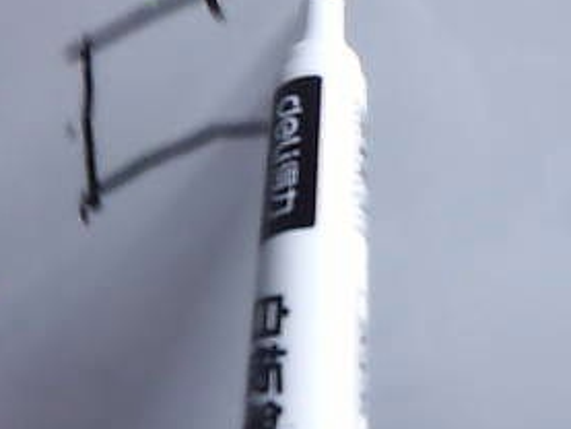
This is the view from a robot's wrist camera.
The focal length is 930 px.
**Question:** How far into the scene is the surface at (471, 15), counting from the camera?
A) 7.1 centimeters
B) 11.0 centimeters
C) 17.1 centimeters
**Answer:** C

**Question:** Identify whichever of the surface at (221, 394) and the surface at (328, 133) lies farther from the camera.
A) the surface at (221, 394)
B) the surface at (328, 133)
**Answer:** A

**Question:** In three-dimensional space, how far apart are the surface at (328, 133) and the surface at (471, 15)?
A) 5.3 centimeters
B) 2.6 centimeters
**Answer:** A

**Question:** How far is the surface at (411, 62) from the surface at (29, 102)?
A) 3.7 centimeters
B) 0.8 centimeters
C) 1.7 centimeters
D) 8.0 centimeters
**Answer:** D

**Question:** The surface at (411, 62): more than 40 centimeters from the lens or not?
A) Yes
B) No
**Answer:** B

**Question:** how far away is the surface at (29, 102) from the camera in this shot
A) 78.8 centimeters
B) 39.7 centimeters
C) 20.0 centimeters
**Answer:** C

